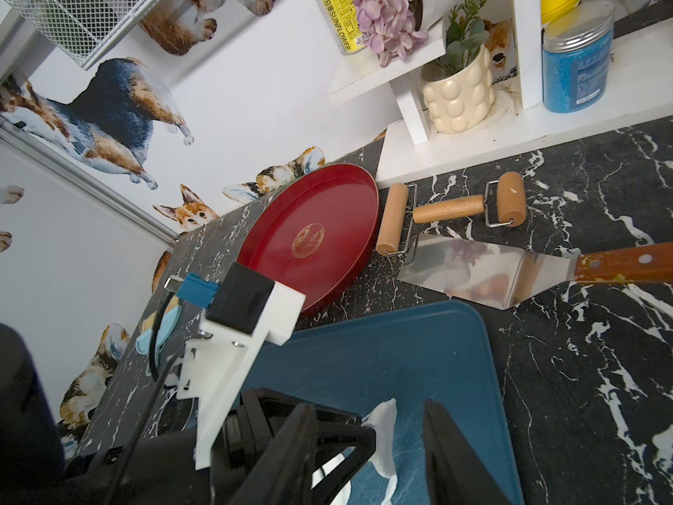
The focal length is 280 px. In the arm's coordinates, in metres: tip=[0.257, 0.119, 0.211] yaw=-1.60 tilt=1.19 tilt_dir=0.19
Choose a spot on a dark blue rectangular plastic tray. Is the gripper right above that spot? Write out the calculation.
Dark blue rectangular plastic tray: pixel (414, 354)
Where the gripper would land: (486, 464)
Error right in the picture ≈ -0.053 m
Error up in the picture ≈ 0.091 m
Picture right, in the arm's axes = (cos(yaw), sin(yaw)) = (cos(-1.60), sin(-1.60)) = (-0.029, -1.000)
Picture up, in the arm's axes = (-sin(yaw), cos(yaw)) = (1.000, -0.029)
Move = error right × picture right + error up × picture up = -0.053 × (-0.029, -1.000) + 0.091 × (1.000, -0.029) = (0.093, 0.050) m
Target = tip + move = (0.257, 0.119) + (0.093, 0.050) = (0.350, 0.169) m
Length of the move = √(0.093² + 0.050²) = 0.106 m
Lined up (within 0.02 m)? 0.106 ≥ 0.02, so no
